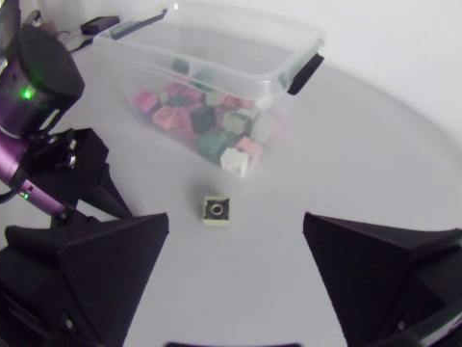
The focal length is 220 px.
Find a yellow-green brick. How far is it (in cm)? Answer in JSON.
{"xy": [218, 209], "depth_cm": 25.9}
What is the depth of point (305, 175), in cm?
31.4
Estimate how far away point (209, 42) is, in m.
0.345
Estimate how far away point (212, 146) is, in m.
0.289
